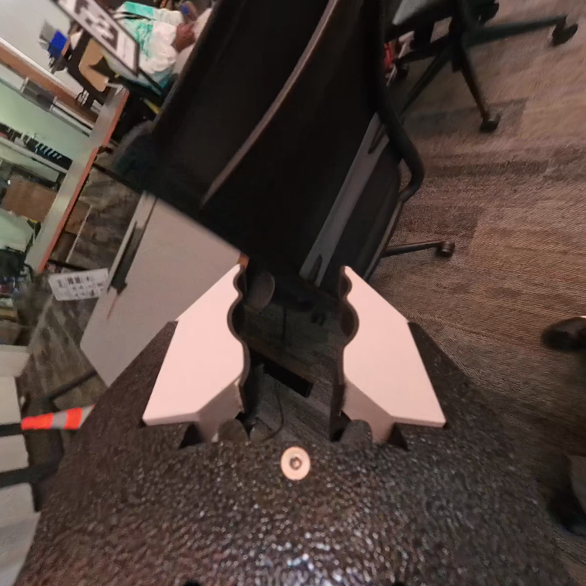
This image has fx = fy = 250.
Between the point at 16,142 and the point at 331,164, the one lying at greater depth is the point at 16,142.
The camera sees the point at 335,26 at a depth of 235 mm.
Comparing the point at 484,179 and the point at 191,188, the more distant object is the point at 484,179.
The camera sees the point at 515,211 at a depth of 923 mm.
